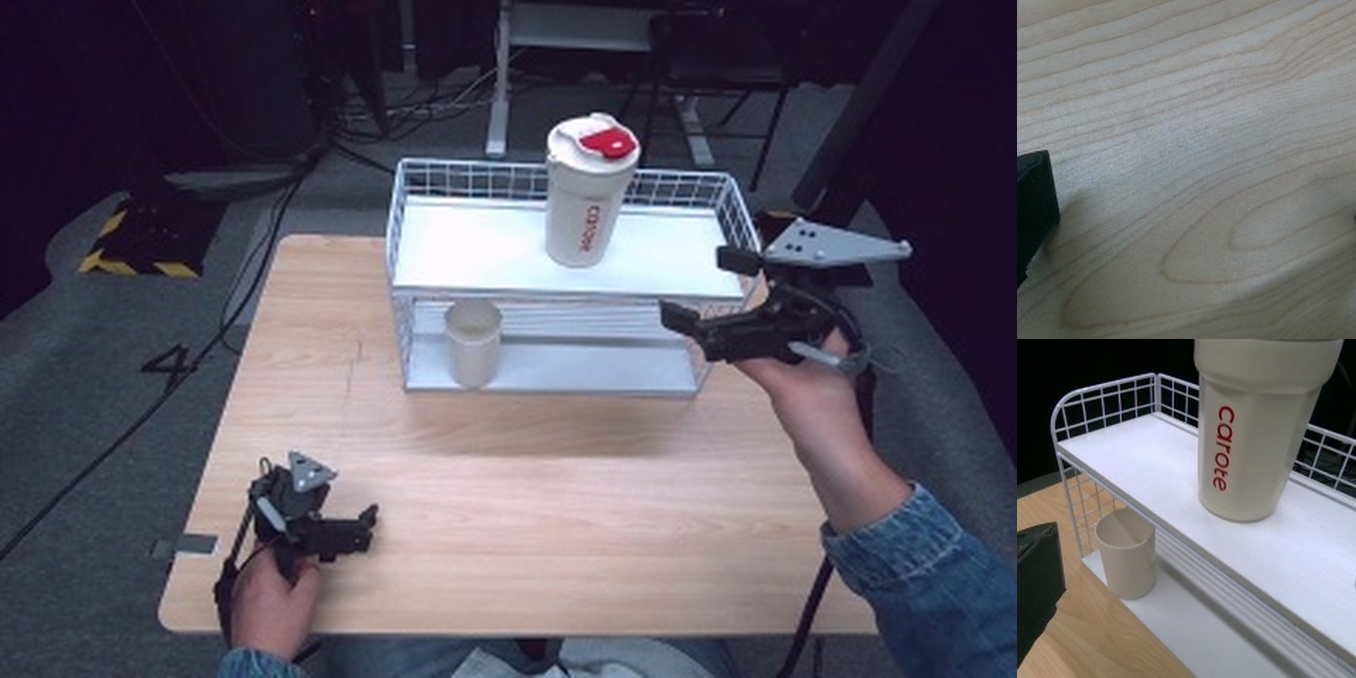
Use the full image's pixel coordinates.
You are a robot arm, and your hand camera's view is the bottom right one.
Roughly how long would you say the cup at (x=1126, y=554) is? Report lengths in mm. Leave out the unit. 115
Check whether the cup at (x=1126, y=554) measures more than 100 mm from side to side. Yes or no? no
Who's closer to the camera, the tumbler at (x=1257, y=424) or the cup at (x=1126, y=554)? tumbler
